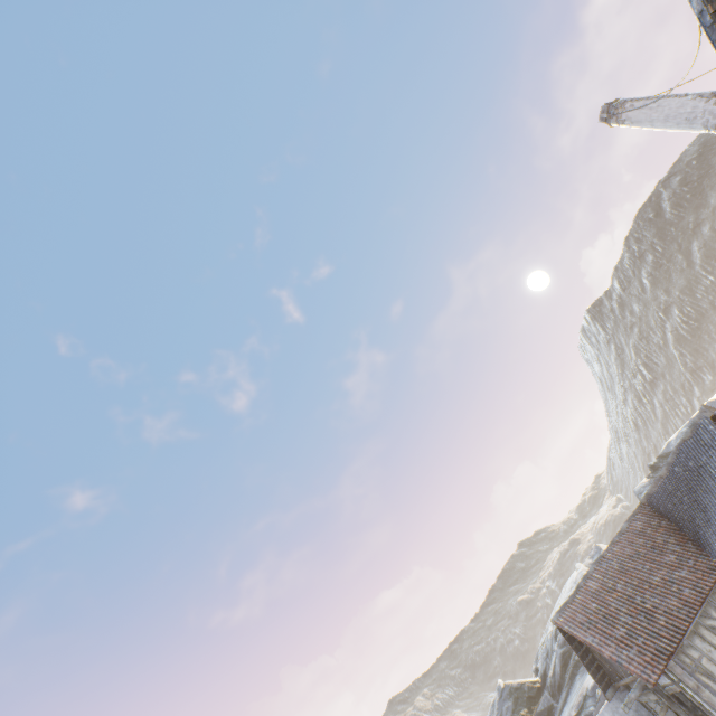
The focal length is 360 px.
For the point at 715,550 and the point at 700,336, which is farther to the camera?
the point at 700,336

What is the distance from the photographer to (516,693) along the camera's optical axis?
29.0m

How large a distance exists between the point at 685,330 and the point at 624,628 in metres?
92.5

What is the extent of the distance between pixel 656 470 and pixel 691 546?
20.3 metres

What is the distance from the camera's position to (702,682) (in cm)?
1174

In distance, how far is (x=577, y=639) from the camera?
52.4 feet

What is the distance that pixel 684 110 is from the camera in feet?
32.6

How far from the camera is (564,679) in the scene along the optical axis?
26.7 meters

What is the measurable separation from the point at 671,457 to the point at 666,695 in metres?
8.75

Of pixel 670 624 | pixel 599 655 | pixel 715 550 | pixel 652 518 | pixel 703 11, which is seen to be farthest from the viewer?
pixel 652 518

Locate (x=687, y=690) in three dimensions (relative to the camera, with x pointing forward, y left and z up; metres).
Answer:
(12.13, -11.17, -11.28)

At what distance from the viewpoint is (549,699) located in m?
26.7

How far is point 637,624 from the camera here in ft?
45.0

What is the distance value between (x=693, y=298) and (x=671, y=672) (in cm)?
9409

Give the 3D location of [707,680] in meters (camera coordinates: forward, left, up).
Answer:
(11.77, -11.50, -10.61)

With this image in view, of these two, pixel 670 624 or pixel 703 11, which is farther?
pixel 670 624

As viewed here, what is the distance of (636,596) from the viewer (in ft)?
47.9

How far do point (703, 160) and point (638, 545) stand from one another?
103614 millimetres

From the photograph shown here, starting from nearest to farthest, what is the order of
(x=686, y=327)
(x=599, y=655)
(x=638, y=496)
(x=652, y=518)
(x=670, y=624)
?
(x=670, y=624)
(x=599, y=655)
(x=652, y=518)
(x=638, y=496)
(x=686, y=327)

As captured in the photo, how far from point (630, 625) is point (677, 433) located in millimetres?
23460

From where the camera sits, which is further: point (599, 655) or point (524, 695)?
point (524, 695)

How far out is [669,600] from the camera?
1377cm

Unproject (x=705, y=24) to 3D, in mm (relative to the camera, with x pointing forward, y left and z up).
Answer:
(5172, -5018, 4824)
